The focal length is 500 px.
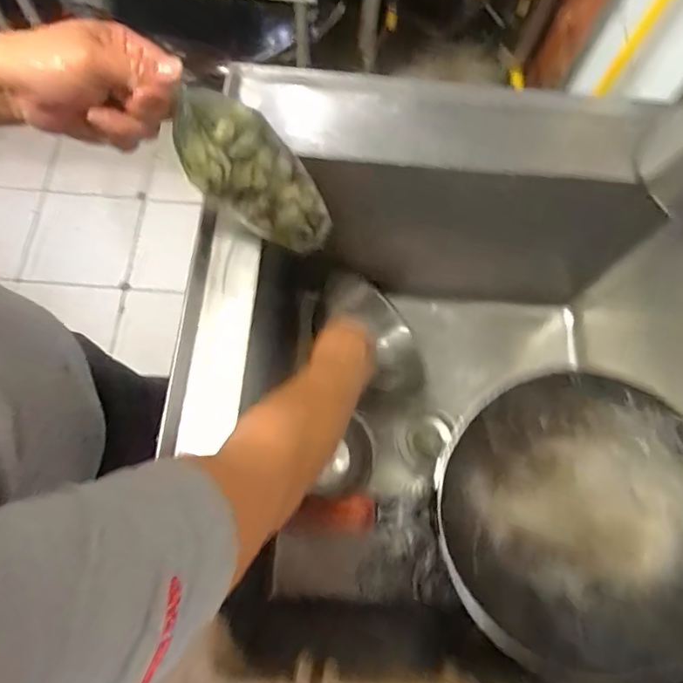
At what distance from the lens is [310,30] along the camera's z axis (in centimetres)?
148.9

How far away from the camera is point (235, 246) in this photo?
1.676 ft

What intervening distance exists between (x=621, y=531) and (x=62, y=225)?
65.05 inches

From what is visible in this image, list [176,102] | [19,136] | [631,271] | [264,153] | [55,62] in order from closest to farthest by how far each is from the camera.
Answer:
[55,62]
[176,102]
[264,153]
[631,271]
[19,136]

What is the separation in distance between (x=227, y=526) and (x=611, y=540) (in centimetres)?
42.6

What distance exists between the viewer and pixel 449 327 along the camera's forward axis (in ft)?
2.90

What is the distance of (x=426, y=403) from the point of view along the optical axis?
867mm

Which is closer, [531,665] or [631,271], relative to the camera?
[531,665]

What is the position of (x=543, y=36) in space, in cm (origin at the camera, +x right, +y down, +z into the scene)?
(60.6, -91.4, 147.1)

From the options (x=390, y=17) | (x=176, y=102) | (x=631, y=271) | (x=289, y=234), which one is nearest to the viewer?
(x=176, y=102)

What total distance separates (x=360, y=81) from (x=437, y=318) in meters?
0.42

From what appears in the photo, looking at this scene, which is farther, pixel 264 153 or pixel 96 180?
pixel 96 180

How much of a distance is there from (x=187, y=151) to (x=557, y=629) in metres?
0.55

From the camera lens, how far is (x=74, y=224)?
5.170ft

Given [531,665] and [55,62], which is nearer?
[55,62]

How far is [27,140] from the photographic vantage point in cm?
159.2

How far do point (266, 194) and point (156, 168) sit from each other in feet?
4.47

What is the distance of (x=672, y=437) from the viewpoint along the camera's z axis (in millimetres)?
505

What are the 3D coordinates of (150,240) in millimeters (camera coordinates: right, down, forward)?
(-601, -319, 1582)

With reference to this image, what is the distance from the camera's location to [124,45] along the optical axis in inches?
14.22

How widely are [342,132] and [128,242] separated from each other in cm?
121.2

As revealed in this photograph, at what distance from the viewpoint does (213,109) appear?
39.5 centimetres

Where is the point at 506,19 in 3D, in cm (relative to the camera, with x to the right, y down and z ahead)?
(51.1, -99.8, 152.5)
